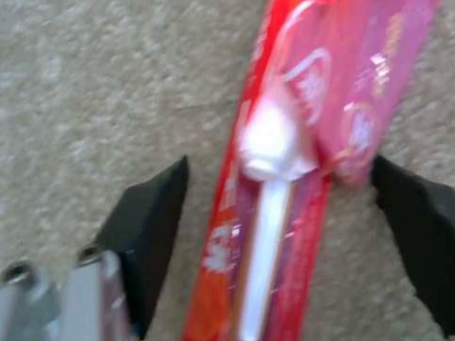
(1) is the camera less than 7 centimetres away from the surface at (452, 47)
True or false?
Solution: false
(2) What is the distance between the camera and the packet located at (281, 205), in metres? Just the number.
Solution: 0.118
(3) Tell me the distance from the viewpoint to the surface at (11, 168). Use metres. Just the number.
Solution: 0.149
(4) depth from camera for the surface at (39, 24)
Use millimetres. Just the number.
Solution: 162
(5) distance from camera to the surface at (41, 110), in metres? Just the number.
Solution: 0.151
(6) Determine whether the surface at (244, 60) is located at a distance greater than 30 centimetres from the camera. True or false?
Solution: false
